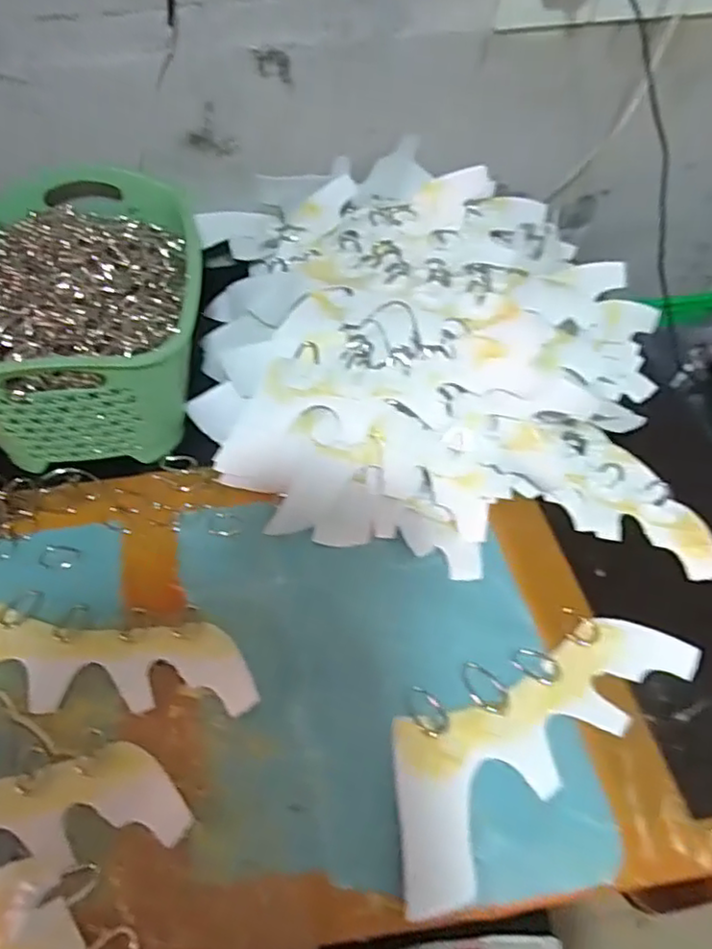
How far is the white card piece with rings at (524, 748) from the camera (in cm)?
38.3
